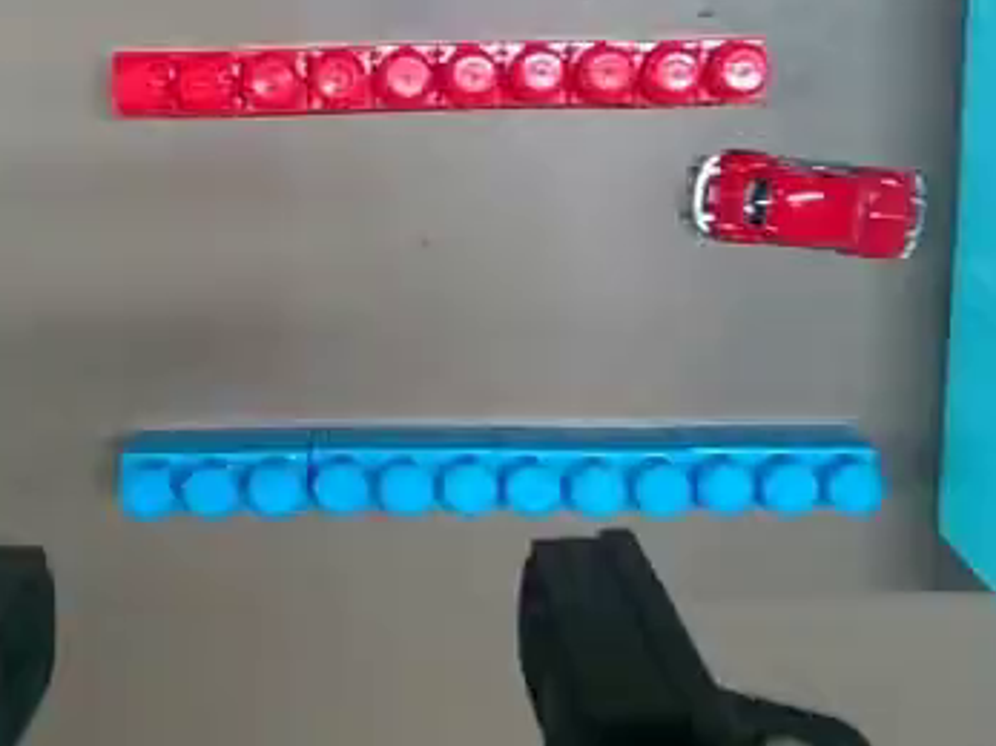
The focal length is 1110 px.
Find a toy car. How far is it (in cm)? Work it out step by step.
Location: (807, 205)
Edges: (689, 190), (922, 219)
Apparent size = √((922 - 689)² + (219 - 190)²) = 235 px
Real size ≈ 11.2 cm
Distance from the camera = focal length × real size / apparent size = 1110 × 11.2 / 235 = 52.9 cm
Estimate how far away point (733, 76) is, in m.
0.520
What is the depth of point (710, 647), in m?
0.601
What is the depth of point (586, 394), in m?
0.585
